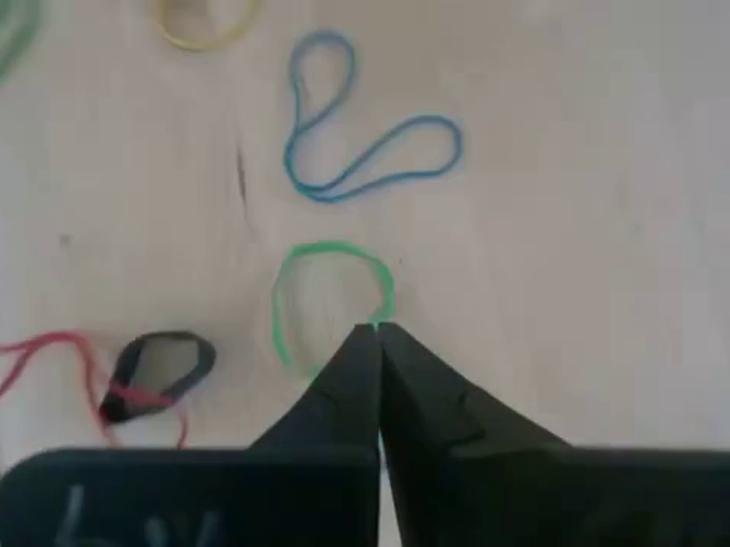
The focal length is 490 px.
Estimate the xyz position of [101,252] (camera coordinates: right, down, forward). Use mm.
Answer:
(-120, -9, 214)

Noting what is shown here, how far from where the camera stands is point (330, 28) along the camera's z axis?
224 millimetres

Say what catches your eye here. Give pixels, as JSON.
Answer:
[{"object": "green rubber band", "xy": [326, 297]}]

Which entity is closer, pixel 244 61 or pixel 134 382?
pixel 134 382

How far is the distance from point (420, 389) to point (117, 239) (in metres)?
0.187

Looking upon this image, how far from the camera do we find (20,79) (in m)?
0.216

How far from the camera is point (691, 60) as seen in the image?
0.230 meters

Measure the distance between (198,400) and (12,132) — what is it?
0.152 metres

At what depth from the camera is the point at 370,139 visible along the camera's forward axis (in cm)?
22.2

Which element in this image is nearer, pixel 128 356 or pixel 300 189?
pixel 128 356

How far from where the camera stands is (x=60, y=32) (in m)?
0.218

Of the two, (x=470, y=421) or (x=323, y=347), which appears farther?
(x=323, y=347)

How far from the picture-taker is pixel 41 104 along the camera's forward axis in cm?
21.6

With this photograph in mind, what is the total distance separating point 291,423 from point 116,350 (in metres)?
0.181

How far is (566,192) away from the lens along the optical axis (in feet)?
0.739

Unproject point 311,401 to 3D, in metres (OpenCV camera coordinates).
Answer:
(-0.008, 0.018, 0.070)

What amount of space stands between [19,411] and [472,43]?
0.263 metres

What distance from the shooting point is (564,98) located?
0.745 ft
